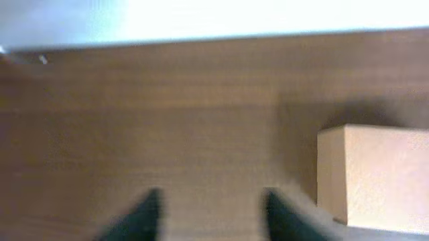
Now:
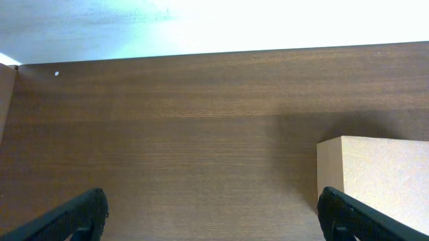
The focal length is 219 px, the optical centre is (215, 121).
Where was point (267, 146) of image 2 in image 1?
[266, 136]
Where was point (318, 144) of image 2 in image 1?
[319, 133]
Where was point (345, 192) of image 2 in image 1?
[348, 183]
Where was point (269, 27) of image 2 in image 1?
[270, 8]
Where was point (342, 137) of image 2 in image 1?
[346, 126]
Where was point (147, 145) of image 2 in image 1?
[141, 135]
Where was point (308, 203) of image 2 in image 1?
[306, 193]
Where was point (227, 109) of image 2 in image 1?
[225, 97]
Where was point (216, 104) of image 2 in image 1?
[213, 91]
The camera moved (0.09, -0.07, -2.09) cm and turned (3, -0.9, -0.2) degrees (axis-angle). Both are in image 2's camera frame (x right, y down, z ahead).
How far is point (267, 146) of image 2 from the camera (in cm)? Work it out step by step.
Match in image 1: (266, 136)
Lens distortion: small
Without the rotation = (266, 136) rotated by (-3, 0.9, 0.2) degrees = (270, 148)
Parallax in x = 270 − 267 = 3 px, too small to triangulate
Estimated depth ≈ 43.6 cm
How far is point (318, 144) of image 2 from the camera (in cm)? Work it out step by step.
Match in image 1: (319, 133)
Lens distortion: small
Without the rotation = (319, 133) rotated by (-3, 0.9, 0.2) degrees = (324, 145)
Parallax in x = 324 − 318 = 6 px, too small to triangulate
Estimated depth ≈ 42.5 cm
